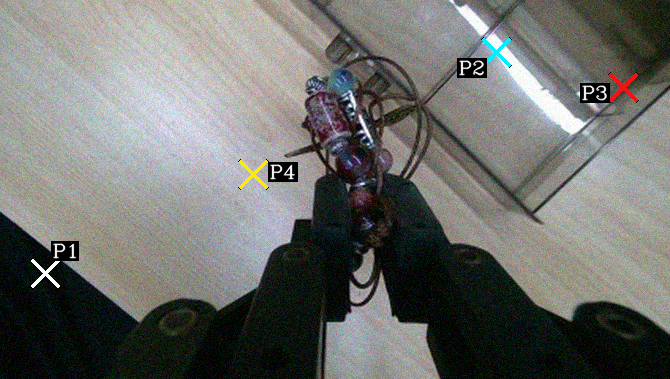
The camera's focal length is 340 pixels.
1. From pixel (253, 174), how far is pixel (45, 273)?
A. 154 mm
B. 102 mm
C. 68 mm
A. 154 mm
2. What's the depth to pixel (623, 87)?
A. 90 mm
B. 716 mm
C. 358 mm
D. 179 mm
D. 179 mm
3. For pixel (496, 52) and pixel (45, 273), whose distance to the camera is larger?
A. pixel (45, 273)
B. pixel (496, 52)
A. pixel (45, 273)
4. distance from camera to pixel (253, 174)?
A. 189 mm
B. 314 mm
A. 189 mm
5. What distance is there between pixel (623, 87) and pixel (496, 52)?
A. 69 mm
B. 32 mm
A. 69 mm
